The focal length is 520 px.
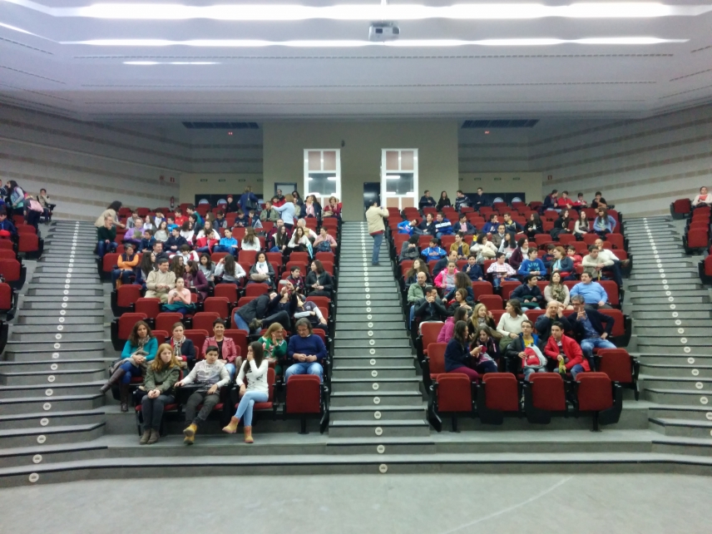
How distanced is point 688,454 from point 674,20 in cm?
622

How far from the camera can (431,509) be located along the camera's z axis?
417cm

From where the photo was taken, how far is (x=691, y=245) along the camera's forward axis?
9.43 metres

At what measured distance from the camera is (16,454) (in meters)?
5.11

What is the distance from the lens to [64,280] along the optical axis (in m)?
8.49

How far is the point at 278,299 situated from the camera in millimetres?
6738

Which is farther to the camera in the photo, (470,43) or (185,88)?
(185,88)

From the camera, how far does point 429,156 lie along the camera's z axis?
50.0 ft

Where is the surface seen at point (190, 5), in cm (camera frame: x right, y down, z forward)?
(-233, -369, 735)

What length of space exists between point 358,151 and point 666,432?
1150cm

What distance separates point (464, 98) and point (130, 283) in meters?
8.02

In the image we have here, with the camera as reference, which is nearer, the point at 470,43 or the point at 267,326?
the point at 267,326

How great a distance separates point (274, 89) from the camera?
36.2 feet

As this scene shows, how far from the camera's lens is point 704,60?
9.28m

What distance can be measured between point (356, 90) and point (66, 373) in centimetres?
772

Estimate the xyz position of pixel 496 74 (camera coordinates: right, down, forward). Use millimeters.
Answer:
(2720, -3714, 10047)

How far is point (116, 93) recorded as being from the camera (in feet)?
36.7

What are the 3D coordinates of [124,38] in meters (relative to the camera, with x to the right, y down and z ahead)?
(-3.69, -3.64, 8.30)

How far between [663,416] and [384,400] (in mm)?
3106

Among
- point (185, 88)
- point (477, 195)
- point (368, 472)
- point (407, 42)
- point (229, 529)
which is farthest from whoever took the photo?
point (477, 195)

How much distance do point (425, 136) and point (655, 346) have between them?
9.68 meters

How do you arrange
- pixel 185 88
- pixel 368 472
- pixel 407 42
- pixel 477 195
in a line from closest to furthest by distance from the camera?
pixel 368 472, pixel 407 42, pixel 185 88, pixel 477 195
